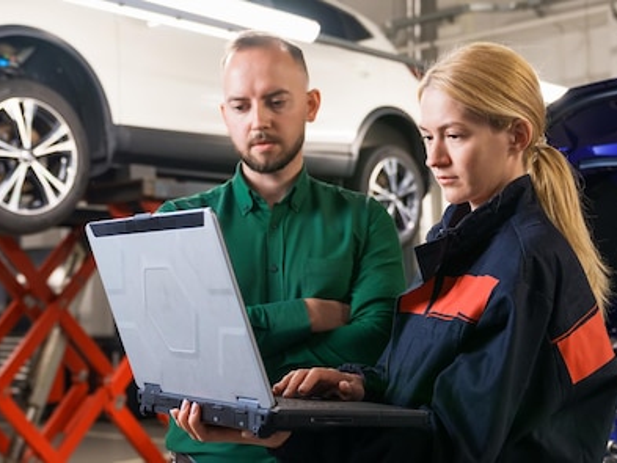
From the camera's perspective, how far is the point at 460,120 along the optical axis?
4.24ft

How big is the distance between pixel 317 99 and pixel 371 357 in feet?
1.49

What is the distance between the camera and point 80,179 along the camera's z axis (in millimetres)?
4475

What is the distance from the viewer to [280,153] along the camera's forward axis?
158cm

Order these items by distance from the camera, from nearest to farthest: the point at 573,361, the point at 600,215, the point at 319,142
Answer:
the point at 573,361, the point at 600,215, the point at 319,142

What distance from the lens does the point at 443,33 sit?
9.52 metres

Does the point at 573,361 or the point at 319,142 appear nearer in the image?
the point at 573,361

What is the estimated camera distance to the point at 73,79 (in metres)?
4.67

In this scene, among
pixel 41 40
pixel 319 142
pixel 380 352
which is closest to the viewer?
pixel 380 352

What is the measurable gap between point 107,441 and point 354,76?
14.9ft

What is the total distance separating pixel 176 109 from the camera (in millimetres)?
4794

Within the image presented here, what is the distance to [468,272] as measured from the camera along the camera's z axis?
1.27 meters

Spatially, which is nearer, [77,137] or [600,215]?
[600,215]

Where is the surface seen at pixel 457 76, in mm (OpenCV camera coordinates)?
(203, -211, 1308)

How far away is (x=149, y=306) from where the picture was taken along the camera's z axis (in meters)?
1.31

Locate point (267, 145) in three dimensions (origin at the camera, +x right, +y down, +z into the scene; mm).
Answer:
(-66, -140, 1569)

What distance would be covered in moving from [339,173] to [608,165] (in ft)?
9.72

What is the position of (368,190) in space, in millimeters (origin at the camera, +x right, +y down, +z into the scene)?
(352, -240, 5683)

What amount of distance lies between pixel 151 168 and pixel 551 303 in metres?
3.86

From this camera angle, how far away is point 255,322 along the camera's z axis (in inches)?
58.4

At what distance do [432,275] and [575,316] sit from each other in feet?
0.68

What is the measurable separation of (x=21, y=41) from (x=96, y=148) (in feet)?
1.96
